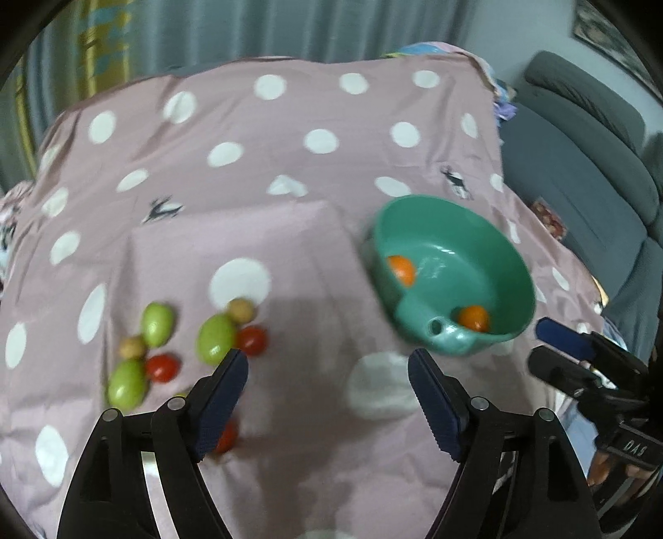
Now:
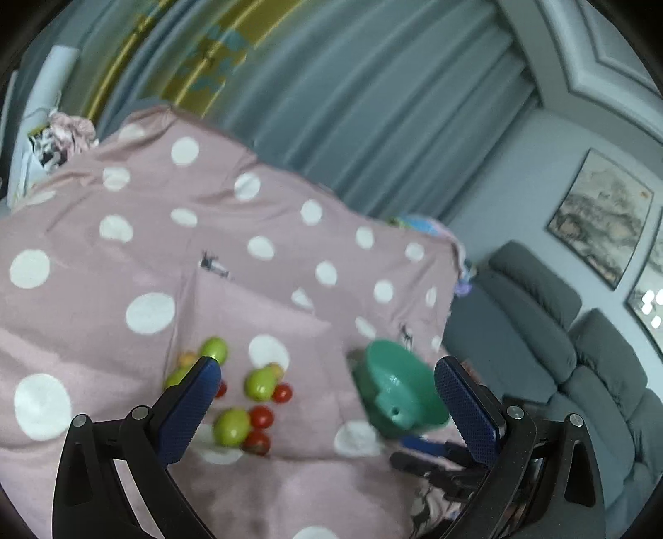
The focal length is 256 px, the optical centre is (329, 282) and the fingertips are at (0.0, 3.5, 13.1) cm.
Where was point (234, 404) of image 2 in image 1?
[192, 380]
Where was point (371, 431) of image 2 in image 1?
[400, 366]
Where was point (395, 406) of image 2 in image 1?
[433, 320]
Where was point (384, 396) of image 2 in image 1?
[413, 300]
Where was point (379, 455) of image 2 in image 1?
[417, 405]
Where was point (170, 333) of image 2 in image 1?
[105, 326]
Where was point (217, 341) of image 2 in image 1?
[155, 307]
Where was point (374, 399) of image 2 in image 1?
[396, 310]
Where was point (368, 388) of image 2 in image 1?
[389, 290]
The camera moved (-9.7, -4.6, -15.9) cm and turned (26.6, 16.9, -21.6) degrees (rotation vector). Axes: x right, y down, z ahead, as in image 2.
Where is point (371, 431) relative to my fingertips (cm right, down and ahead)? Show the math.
Match in image 1: (400, 366)
Lens distortion: too large to triangulate
Depth ≈ 31.0 cm
Right of the camera ≈ 5.9 cm
Down from the camera ≈ 20.7 cm
From the fingertips = (right, down, depth) - fingertips = (5.9, 20.7, 31.0) - (0.0, 3.5, 13.1) = (5.9, 17.2, 17.9) cm
Is that point where the fingertips would close? no
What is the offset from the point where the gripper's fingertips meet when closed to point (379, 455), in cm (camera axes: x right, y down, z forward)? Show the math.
Match in image 1: (417, 405)
Lens distortion: too large to triangulate
Depth ≈ 27.9 cm
Right of the camera ≈ 6.6 cm
Down from the camera ≈ 22.9 cm
From the fingertips = (right, down, depth) - fingertips = (6.6, 22.9, 27.9) - (0.0, 3.5, 13.1) = (6.6, 19.4, 14.8) cm
Is that point where the fingertips would close? no
